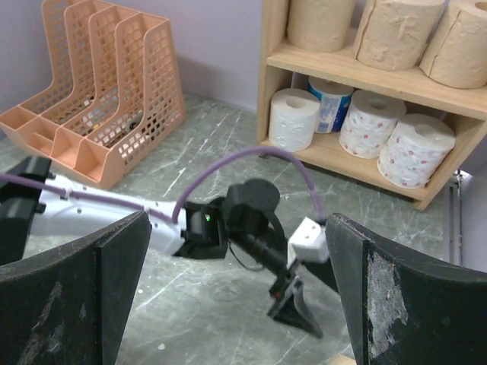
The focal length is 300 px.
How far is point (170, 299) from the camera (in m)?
0.539
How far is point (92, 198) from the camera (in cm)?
35.4
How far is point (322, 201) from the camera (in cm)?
68.9
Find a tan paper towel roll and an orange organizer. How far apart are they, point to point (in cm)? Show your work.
Tan paper towel roll: at (396, 26), depth: about 47.0 cm
Orange organizer: at (112, 103), depth: about 85.5 cm
Difference across the image: about 62.9 cm
Depth difference = 85.5 - 47.0 = 38.5 cm
Distance = sqrt(difference across the image^2 + depth difference^2) = sqrt(62.9^2 + 38.5^2) = 73.7 cm
